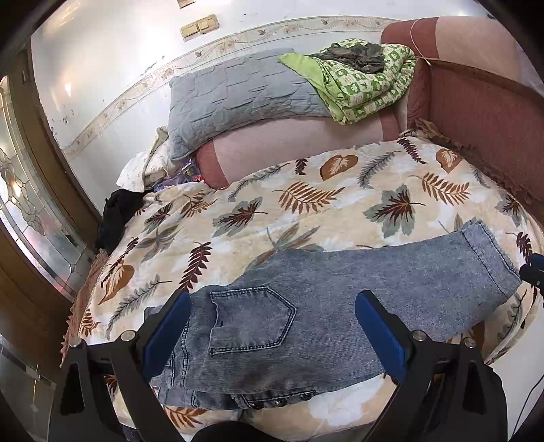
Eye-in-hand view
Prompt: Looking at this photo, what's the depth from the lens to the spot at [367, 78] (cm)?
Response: 47.2

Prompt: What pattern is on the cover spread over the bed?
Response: leaves

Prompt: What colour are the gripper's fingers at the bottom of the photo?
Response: The gripper's fingers are black.

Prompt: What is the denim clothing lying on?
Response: the bed

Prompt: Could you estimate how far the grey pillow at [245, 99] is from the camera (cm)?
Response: 59.0

